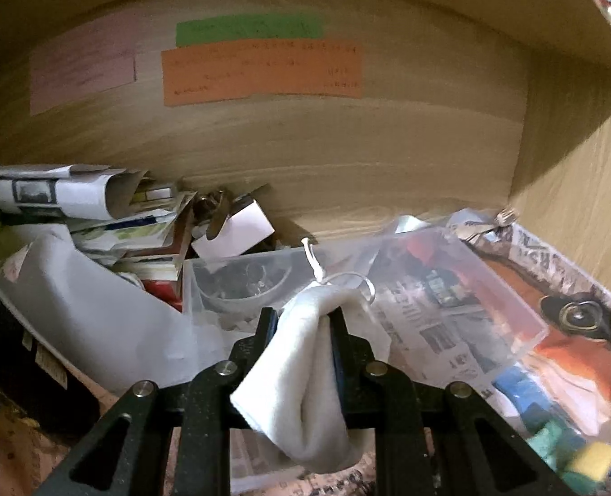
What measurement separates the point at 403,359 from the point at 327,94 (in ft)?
0.883

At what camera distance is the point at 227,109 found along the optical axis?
241 mm

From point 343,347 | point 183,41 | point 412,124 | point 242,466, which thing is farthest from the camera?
point 412,124

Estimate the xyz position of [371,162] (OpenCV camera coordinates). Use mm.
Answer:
(78, -101, 312)

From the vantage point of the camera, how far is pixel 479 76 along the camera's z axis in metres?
0.266

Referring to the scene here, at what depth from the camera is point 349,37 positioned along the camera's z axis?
222 millimetres

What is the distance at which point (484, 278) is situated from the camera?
21.6cm

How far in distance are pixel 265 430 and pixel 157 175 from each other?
275mm

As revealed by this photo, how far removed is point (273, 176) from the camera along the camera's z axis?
0.965 ft

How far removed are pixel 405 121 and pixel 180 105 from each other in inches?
9.92

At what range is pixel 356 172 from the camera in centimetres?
31.5

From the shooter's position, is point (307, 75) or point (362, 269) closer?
point (307, 75)

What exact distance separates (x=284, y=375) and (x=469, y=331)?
0.816 feet

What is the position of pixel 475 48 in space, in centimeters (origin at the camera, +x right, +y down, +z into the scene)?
(22.8, -26.4, 24.1)

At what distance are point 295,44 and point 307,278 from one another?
23.5 centimetres

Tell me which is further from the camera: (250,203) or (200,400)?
(250,203)

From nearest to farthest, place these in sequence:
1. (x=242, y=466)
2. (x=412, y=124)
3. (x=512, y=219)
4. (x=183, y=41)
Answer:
(x=242, y=466)
(x=183, y=41)
(x=412, y=124)
(x=512, y=219)

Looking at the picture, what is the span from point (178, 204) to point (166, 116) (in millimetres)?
101

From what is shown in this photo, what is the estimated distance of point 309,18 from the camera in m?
0.203

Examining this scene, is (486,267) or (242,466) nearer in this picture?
(242,466)

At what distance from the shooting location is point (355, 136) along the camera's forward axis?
0.290m

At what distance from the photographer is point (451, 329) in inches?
9.69

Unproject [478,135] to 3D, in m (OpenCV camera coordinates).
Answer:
(0.251, -0.163, 0.319)
